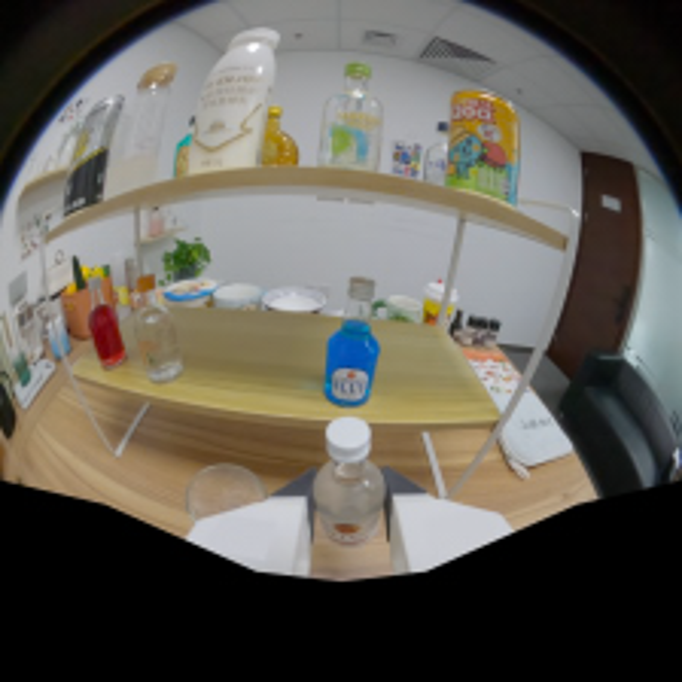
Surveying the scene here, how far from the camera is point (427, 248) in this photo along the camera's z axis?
1881 mm

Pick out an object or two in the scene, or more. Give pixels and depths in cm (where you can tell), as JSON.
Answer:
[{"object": "black chair", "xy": [616, 418]}, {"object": "empty clear glass", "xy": [226, 491]}, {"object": "blue bottle", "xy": [351, 366], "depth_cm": 19.0}, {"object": "colourful carton", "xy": [482, 144], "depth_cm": 11.2}, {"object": "clear bottle", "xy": [156, 339]}, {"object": "red bottle", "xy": [105, 333]}]

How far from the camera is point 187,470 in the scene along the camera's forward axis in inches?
11.16

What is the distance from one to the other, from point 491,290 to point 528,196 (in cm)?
98.6

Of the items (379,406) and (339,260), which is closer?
(379,406)

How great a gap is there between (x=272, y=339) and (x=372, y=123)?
0.24m

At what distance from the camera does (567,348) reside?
203.5cm

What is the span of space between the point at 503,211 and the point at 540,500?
40.9 cm

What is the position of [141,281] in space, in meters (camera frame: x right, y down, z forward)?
(-0.162, -0.050, 0.167)

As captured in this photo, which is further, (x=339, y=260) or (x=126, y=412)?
(x=339, y=260)

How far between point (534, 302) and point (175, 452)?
2.85 meters

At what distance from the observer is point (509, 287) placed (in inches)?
79.90

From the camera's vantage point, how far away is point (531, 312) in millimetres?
2150

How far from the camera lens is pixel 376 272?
1982 millimetres

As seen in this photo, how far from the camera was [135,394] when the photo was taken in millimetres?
187

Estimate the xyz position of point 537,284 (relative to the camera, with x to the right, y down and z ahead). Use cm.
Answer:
(189.1, -56.2, 200.1)

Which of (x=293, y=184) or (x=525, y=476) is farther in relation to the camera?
(x=525, y=476)

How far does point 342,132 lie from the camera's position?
118 millimetres
